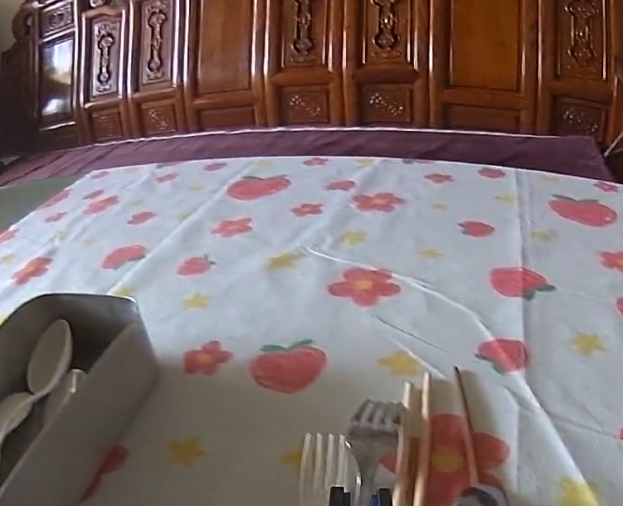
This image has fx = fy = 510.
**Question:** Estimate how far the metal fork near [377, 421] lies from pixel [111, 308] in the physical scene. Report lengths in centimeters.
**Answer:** 19.8cm

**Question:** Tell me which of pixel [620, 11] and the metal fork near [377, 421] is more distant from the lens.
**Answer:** pixel [620, 11]

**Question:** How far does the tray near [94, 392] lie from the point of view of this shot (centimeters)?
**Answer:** 26.3cm

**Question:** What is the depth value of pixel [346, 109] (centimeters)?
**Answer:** 132.0cm

